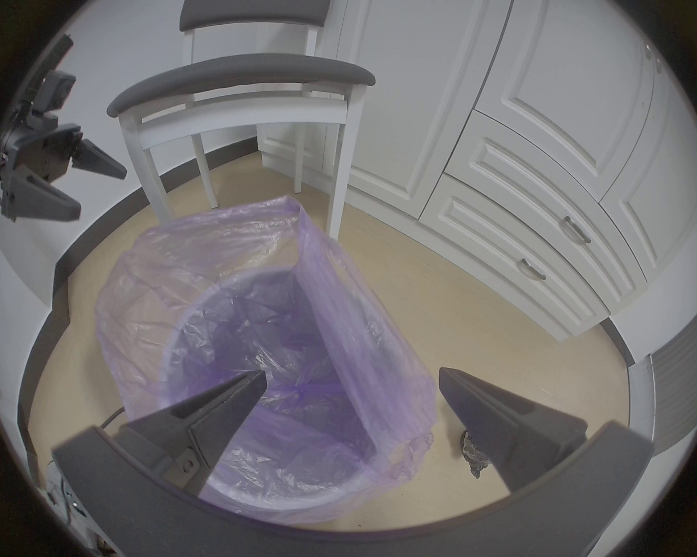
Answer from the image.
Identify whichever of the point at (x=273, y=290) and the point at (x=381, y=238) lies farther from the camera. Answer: The point at (x=381, y=238).
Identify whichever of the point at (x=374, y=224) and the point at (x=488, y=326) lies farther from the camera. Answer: The point at (x=374, y=224).
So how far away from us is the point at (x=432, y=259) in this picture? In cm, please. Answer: Around 61.6 centimeters.
